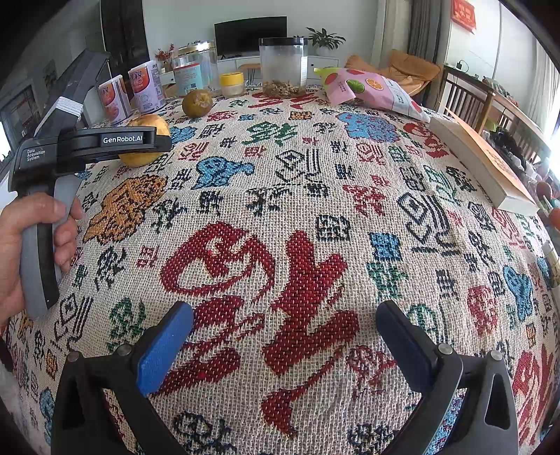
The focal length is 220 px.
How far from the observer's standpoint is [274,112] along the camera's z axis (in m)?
0.274

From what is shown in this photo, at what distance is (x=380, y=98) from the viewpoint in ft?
0.887

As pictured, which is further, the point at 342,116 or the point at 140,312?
the point at 342,116

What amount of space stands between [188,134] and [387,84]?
1.138 feet

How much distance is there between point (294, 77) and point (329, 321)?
14.76 inches

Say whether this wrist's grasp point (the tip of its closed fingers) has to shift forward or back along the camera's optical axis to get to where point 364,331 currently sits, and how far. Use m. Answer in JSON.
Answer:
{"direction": "back", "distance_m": 0.026}

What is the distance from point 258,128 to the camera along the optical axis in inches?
9.43

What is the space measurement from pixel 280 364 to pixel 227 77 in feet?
1.408

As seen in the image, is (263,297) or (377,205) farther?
(377,205)

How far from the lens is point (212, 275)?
12.4 cm

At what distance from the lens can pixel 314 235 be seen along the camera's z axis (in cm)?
14.2

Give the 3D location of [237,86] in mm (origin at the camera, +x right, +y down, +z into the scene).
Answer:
(-85, -288, 320)

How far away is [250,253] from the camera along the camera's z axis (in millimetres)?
134

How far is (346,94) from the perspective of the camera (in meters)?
0.270

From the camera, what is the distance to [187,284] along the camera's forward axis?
12.1cm

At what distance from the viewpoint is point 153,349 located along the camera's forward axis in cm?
6.3

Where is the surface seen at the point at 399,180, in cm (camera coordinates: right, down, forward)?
(11.1, -5.8, 18.0)

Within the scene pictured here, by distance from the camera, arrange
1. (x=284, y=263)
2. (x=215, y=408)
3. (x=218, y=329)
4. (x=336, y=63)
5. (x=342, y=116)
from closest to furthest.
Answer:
(x=215, y=408) → (x=218, y=329) → (x=284, y=263) → (x=342, y=116) → (x=336, y=63)

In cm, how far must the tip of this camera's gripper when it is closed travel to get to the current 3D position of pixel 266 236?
4.3

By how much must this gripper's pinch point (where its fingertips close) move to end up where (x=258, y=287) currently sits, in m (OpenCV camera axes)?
(-0.015, -0.010, -0.010)

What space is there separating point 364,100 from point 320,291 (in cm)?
32.8

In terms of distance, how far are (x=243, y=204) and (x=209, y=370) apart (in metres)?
0.111

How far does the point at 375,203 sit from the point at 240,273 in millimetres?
109

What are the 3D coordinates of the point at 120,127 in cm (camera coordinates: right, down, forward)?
(-12.5, -8.7, 11.2)

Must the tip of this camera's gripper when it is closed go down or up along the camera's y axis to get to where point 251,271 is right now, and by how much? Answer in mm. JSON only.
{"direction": "up", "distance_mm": 18}

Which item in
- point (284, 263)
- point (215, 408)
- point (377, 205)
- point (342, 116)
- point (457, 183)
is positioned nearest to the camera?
point (215, 408)

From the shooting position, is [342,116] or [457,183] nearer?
[457,183]
